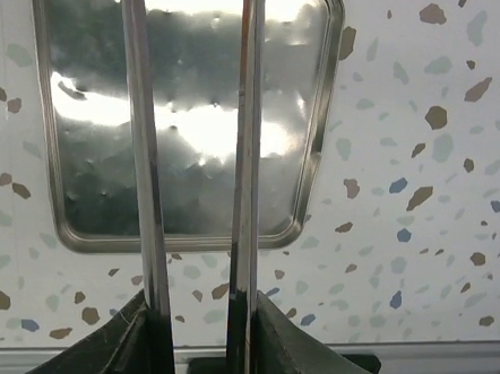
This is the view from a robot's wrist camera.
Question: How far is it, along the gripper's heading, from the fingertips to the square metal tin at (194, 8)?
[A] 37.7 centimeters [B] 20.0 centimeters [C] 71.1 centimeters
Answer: [B]

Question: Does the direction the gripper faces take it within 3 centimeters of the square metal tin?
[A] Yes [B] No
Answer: [A]

